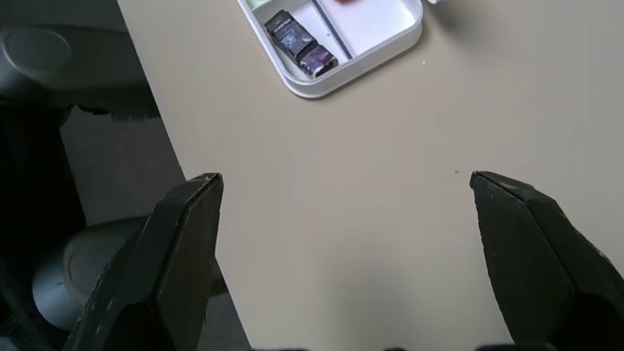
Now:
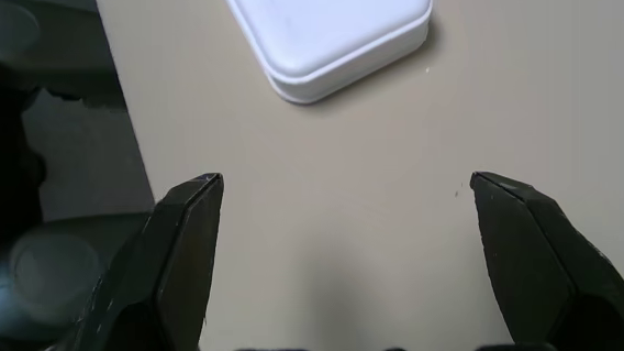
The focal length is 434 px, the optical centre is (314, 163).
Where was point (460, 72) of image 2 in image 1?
[455, 60]
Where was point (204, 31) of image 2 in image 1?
[225, 41]
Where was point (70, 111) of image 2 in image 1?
[94, 126]
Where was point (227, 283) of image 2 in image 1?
[263, 259]
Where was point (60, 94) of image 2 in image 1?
[92, 109]
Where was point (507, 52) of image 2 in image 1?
[495, 39]
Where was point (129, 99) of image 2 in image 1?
[164, 107]
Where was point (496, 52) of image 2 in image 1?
[485, 40]
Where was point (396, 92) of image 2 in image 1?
[398, 83]
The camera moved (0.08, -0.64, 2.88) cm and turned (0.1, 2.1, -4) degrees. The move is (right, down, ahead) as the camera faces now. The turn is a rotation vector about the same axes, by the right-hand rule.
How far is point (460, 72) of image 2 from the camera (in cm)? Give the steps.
In image 1: (455, 60)
Lens distortion: small
Without the rotation = (455, 60) rotated by (-0.1, -2.1, 4) degrees = (444, 71)
Parallax in x = 444 - 460 = -16 px
Pixels from centre = 444 - 314 = 130 px
Depth = (focal length · move right - pixels from centre · move ahead) / parallax = (434 · 0.08 - 130 · 2.88) / (-16) = (34.72 - 374.4) / (-16) = -339.68 / (-16) = 21.2 cm
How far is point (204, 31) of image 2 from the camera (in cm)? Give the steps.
In image 1: (225, 41)
Lens distortion: small
Without the rotation = (225, 41) rotated by (-0.1, -2.1, 4) degrees = (217, 34)
Parallax in x = 217 - 204 = 13 px
Pixels from centre = 217 - 314 = -97 px
Depth = (focal length · move right - pixels from centre · move ahead) / parallax = (434 · 0.08 - (-97) · 2.88) / 13 = (34.72 - (-279.36)) / 13 = 314.08 / 13 = 24.2 cm
